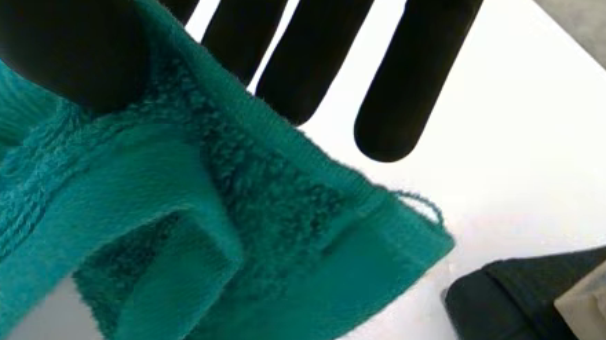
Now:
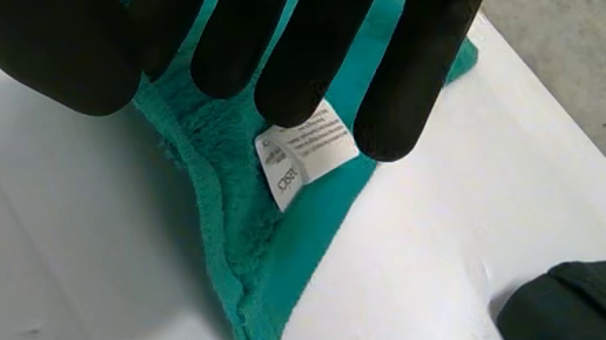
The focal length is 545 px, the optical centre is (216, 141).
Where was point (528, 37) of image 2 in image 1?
[584, 23]
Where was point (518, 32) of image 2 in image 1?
[574, 18]
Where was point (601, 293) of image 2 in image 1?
[512, 284]
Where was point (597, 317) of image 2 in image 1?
[506, 302]
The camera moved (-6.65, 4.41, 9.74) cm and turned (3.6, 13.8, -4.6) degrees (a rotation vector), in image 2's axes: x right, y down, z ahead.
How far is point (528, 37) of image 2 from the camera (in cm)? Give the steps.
In image 1: (584, 23)
Lens distortion: small
Without the rotation = (584, 23) rotated by (-3.6, -13.8, 4.6) degrees = (420, 91)
Disparity in x = 420 − 528 = -108 px
Pixels from centre = 420 − 216 = 204 px
Depth = (focal length × move right − pixels from centre × move ahead) / disparity = (545 × (-6.65) − 204 × 9.74) / (-108) = (-3624.25 − 1986.96) / (-108) = -5611.21 / (-108) = 52.0 cm
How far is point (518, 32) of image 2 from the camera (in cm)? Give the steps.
In image 1: (574, 18)
Lens distortion: small
Without the rotation = (574, 18) rotated by (-3.6, -13.8, 4.6) degrees = (413, 86)
Disparity in x = 413 − 518 = -105 px
Pixels from centre = 413 − 216 = 197 px
Depth = (focal length × move right − pixels from centre × move ahead) / disparity = (545 × (-6.65) − 197 × 9.74) / (-105) = (-3624.25 − 1918.78) / (-105) = -5543.03 / (-105) = 52.8 cm
